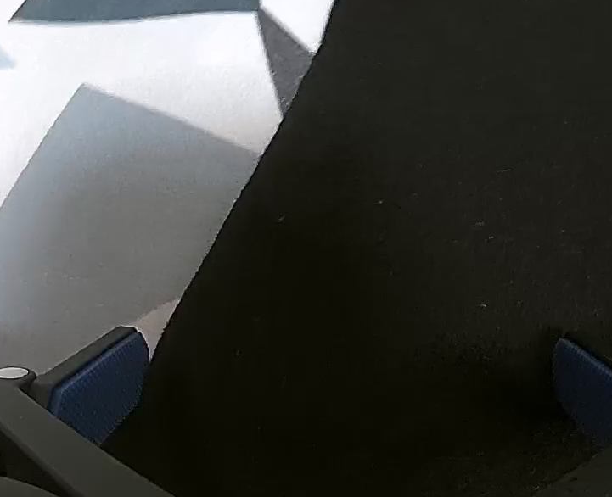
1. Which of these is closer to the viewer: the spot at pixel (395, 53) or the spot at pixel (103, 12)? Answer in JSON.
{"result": "spot at pixel (395, 53)"}
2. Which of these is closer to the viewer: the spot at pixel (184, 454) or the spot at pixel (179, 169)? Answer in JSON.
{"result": "spot at pixel (184, 454)"}
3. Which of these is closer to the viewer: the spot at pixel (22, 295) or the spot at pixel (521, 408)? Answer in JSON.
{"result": "spot at pixel (521, 408)"}
